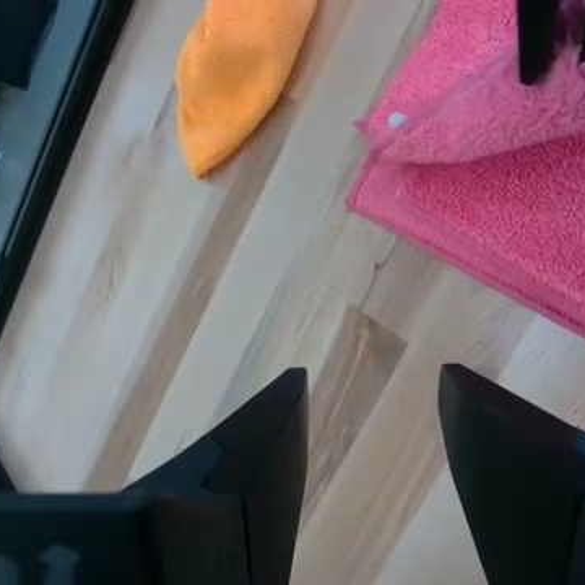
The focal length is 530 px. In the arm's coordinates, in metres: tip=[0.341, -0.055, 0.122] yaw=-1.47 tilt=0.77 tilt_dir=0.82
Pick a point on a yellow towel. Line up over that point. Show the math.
Yellow towel: at (242, 43)
Where the gripper would land: (520, 397)
Gap right in the image ≈ -0.127 m
Gap up in the image ≈ 0.199 m
Image right, in the arm's axes = (cos(yaw), sin(yaw)) = (cos(-1.47), sin(-1.47)) = (0.101, -0.995)
Image up, in the arm's axes = (-sin(yaw), cos(yaw)) = (0.995, 0.101)
Move = gap right × image right + gap up × image up = -0.127 × (0.101, -0.995) + 0.199 × (0.995, 0.101) = (0.185, 0.146) m
Goal = tip + move = (0.341, -0.055) + (0.185, 0.146) = (0.526, 0.091) m
Distance to move = √(0.185² + 0.146²) = 0.236 m
Lined up before moving (within 0.02 m)? 0.236 ≥ 0.02, so no
